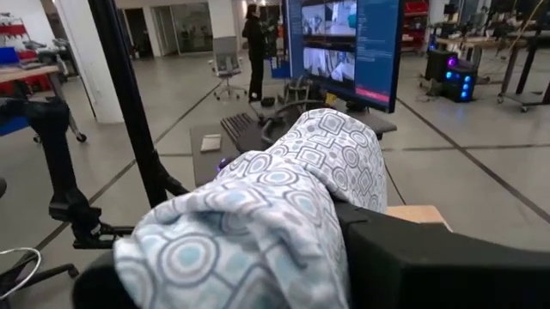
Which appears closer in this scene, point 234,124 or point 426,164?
point 234,124

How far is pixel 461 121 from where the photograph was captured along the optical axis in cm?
379.9

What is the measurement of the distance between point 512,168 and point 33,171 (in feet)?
16.282

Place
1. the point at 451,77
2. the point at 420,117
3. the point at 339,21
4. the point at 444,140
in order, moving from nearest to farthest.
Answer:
the point at 339,21, the point at 444,140, the point at 420,117, the point at 451,77

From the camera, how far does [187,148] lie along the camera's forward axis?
3.213 m

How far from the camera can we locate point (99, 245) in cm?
78.4

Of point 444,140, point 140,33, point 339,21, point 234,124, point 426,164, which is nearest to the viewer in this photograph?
point 339,21

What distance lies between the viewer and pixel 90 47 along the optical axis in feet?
11.961

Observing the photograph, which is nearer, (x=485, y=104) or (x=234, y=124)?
(x=234, y=124)

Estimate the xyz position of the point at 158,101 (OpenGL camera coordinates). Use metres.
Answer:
(-2.043, 0.951, -4.872)

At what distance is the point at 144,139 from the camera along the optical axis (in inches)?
24.19

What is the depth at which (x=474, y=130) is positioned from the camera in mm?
3487

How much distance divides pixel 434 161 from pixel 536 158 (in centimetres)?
102.1

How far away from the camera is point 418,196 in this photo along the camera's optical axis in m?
2.385

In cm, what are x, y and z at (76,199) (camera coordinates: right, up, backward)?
(-51.3, -11.3, -71.4)

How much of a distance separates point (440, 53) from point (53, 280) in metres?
5.919

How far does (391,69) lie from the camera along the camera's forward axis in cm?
81.7

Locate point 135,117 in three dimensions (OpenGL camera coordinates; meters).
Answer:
(-0.295, 0.082, -0.586)

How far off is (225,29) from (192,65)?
3.445 ft

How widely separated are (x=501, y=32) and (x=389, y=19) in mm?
4863

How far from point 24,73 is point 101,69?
81.5 centimetres

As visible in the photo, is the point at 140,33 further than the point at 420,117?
Yes

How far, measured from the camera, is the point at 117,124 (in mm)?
4198
